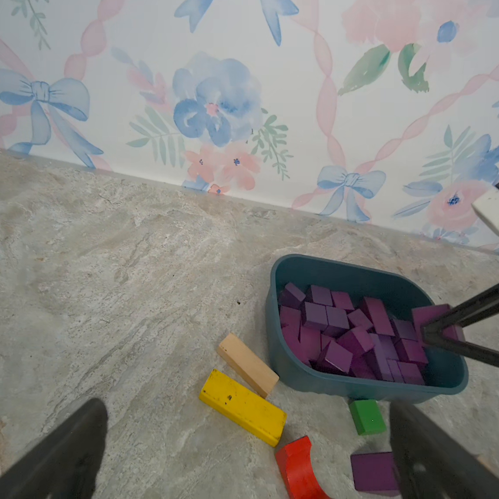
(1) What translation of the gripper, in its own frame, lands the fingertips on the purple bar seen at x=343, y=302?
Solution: Right 0.133 m, then down 0.171 m, then forward 0.271 m
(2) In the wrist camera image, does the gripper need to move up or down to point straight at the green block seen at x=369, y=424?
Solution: Down
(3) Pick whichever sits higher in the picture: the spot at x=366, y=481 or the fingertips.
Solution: The fingertips
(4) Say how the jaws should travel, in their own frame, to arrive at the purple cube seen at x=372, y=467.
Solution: Right 0.121 m, then down 0.227 m, then forward 0.100 m
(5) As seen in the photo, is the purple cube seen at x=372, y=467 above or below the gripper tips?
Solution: Below
